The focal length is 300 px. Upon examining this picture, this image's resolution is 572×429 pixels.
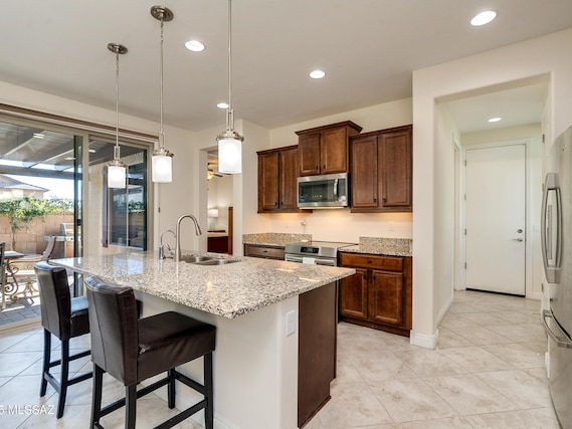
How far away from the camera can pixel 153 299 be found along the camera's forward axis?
2.16 metres

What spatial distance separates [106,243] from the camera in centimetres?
434

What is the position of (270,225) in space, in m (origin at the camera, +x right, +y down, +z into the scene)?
(-0.25, 0.19, 5.05)

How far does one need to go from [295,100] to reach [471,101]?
2147 millimetres

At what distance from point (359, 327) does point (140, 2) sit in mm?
3630

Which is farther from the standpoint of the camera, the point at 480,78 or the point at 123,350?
the point at 480,78

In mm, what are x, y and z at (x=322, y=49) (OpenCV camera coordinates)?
(317, -1437, 2608)

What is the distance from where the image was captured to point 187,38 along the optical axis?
8.03 feet

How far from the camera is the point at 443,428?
1.81 metres

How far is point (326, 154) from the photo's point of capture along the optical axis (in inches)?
156

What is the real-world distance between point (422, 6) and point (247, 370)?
2.58 m

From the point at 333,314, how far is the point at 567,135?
1.79m

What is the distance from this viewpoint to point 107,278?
6.03 feet

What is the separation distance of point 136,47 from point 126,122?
1960mm

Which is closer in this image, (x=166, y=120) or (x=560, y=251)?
(x=560, y=251)

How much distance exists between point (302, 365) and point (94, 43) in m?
2.97

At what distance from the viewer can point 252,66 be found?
291 centimetres

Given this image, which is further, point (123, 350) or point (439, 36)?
point (439, 36)

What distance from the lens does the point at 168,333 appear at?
1.54 m

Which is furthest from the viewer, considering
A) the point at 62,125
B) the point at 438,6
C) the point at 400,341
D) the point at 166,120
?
the point at 166,120

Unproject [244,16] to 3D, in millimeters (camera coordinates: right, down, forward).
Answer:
(-298, -1436, 2176)

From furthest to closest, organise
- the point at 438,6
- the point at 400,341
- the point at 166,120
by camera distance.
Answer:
the point at 166,120
the point at 400,341
the point at 438,6

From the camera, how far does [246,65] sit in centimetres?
289
